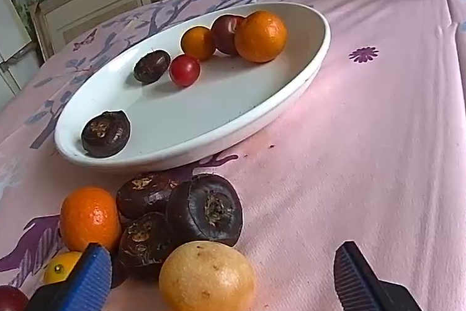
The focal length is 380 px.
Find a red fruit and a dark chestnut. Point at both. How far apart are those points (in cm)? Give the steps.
Red fruit: pixel (5, 299), depth ≈ 18.1 cm
Dark chestnut: pixel (202, 209), depth ≈ 18.6 cm
Gap in the image plane ≈ 12.7 cm
Depth gap = 18.6 - 18.1 = 0.5 cm
Distance = √(gap in the image plane² + depth gap²) = √(12.7² + 0.5²) = 12.7 cm
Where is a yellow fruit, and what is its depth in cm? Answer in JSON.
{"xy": [58, 262], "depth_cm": 18.5}
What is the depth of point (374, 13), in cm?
34.9
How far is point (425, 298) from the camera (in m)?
0.132
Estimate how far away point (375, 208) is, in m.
0.182
